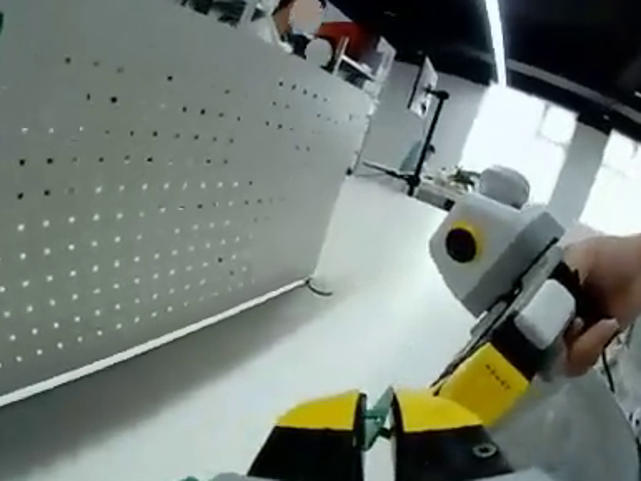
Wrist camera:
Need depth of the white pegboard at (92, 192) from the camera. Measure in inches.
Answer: 10.3 in
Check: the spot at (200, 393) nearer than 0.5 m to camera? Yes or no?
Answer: yes
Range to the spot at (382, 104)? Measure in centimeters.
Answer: 500.9 cm
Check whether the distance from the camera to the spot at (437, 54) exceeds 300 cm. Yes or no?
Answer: yes
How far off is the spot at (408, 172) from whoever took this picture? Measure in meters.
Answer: 2.285 m
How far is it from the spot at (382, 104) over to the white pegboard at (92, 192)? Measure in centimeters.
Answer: 528.3 cm
